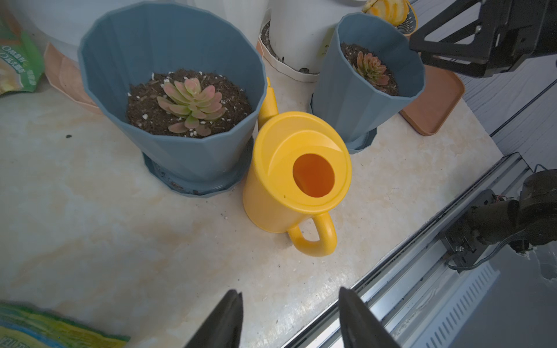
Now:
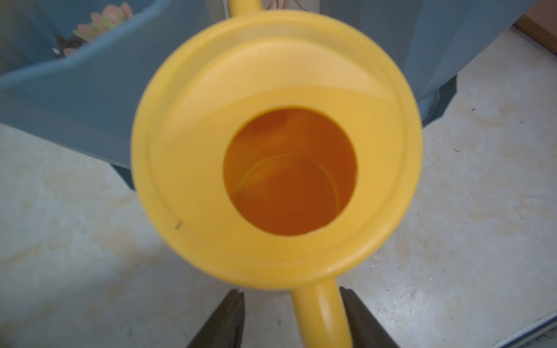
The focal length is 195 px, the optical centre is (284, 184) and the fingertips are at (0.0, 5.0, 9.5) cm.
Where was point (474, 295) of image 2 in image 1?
[372, 238]
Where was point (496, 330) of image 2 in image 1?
[381, 252]
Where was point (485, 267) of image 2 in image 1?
[375, 224]
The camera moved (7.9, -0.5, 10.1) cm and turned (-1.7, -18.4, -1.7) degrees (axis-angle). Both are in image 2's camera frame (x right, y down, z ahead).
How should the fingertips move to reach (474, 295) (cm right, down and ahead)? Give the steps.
Same point in image 1: (372, 238)
Lens distortion: small
Corrected for the turn = (372, 238) rotated by (1.7, 18.4, 1.7) degrees = (460, 248)
Parallax in y = 248 − 295 = -47 px
Pixels from centre = 248 − 184 = 64 px
Depth = (focal length × move down − pixels from centre × move ahead) ÷ parallax = (195 × (-0.5) − 64 × 10.1) ÷ (-47) = (-97.5 − 646.4) ÷ (-47) = -743.9 ÷ (-47) = 15.8 cm
Right of the camera ≈ 15.4 cm
Down from the camera ≈ 8.5 cm
From the fingertips = (right, down, depth) − fingertips = (15.4, 8.5, 15.8) − (0.0, 5.0, 9.5) = (15.4, 3.5, 6.3) cm
Is that point where the fingertips would close? no
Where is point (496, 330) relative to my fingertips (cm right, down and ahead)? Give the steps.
Same point in image 1: (381, 252)
Lens distortion: small
Corrected for the turn = (381, 252) rotated by (1.7, 18.4, 1.7) degrees = (473, 267)
Parallax in y = 267 − 330 = -63 px
Pixels from centre = 267 − 184 = 83 px
Depth = (focal length × move down − pixels from centre × move ahead) ÷ parallax = (195 × (-0.5) − 83 × 10.1) ÷ (-63) = (-97.5 − 838.3) ÷ (-63) = -935.8 ÷ (-63) = 14.9 cm
Right of the camera ≈ 16.3 cm
Down from the camera ≈ 10.5 cm
From the fingertips = (right, down, depth) − fingertips = (16.3, 10.5, 14.9) − (0.0, 5.0, 9.5) = (16.3, 5.5, 5.4) cm
Is that point where the fingertips would close? no
